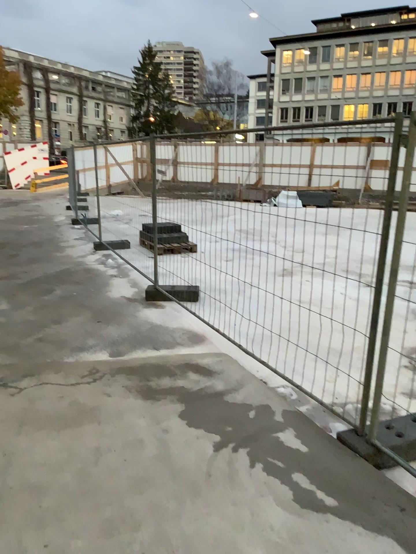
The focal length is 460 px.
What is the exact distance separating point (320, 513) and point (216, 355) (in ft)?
6.64

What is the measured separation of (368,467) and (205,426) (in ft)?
3.24

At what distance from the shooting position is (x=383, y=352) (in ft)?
8.42

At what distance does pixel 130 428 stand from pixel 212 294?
1.81 metres

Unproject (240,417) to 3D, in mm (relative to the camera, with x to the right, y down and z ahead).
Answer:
(221, 973, 3045)

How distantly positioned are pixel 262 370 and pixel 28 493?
2.03m

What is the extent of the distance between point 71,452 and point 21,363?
1.51 meters

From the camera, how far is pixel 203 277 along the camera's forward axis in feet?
15.0

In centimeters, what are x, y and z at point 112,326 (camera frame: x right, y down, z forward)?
(-98, 58, 475)

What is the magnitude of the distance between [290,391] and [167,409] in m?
0.96

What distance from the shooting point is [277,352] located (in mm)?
3568

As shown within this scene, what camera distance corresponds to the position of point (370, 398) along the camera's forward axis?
2.65 meters

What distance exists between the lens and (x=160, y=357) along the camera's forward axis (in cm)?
403

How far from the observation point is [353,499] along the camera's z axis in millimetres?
2234

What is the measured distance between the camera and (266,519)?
210 centimetres

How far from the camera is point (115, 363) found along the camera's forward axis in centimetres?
388

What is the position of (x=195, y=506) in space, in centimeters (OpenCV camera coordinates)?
(-6, 112, 219)

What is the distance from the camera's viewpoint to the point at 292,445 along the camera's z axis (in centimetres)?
270
